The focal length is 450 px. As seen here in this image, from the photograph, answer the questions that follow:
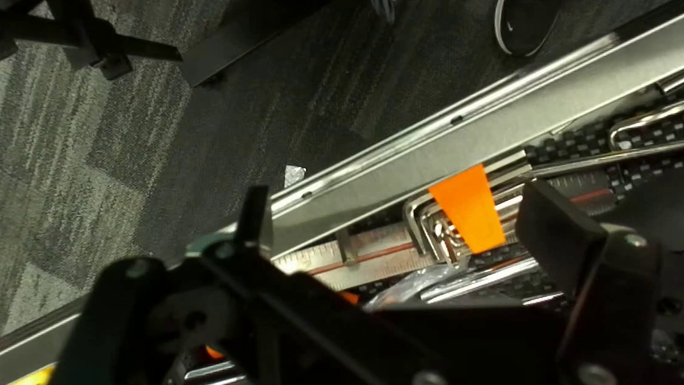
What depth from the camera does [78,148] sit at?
1.002 meters

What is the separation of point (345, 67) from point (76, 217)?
719 millimetres

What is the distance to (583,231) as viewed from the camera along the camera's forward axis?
0.116 m

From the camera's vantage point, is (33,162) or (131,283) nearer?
(131,283)

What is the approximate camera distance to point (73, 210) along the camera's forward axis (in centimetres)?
104.0

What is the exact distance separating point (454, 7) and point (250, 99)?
1.413 ft

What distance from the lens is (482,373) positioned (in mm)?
76

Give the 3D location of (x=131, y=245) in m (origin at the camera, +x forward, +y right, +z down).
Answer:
(1.038, -0.491, 0.124)

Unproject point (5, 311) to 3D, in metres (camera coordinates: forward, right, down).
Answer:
(1.130, -0.859, 0.302)

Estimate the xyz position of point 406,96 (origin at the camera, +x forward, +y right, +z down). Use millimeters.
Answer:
(870, 125, -185)

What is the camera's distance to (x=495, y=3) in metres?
0.809

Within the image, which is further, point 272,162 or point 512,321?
point 272,162

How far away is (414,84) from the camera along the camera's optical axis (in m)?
0.863

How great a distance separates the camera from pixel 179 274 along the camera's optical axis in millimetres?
106

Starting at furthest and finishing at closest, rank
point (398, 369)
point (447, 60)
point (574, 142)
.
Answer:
point (447, 60) → point (574, 142) → point (398, 369)

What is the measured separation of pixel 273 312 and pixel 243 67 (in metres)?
0.884

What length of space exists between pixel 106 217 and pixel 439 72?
0.802 m

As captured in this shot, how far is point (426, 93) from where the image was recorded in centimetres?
86.4

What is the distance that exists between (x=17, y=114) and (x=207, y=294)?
1171 mm

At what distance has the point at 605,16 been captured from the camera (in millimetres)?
787

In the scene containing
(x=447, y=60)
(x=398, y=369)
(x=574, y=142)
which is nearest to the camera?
(x=398, y=369)

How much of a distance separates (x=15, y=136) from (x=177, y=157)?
39.9 cm

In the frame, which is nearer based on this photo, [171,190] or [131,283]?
[131,283]
